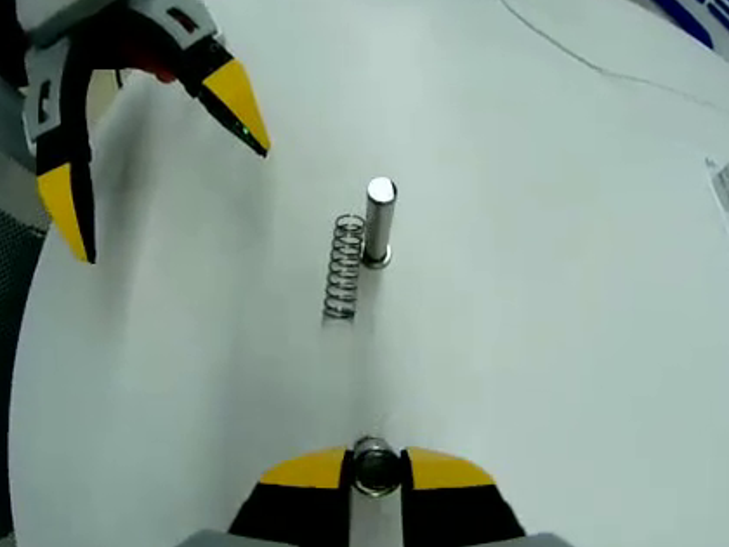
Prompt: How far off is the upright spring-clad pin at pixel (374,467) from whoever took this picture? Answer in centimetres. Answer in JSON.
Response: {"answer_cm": 11.1}

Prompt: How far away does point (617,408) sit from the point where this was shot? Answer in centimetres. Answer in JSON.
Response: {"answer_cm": 15.8}

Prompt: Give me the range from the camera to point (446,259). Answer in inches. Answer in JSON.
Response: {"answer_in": 7.5}

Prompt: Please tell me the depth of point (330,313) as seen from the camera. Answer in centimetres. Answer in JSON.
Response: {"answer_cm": 17.5}

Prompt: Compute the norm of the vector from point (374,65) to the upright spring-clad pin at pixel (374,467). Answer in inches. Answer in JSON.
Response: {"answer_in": 10.6}

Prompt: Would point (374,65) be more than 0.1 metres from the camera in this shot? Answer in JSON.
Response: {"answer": true}

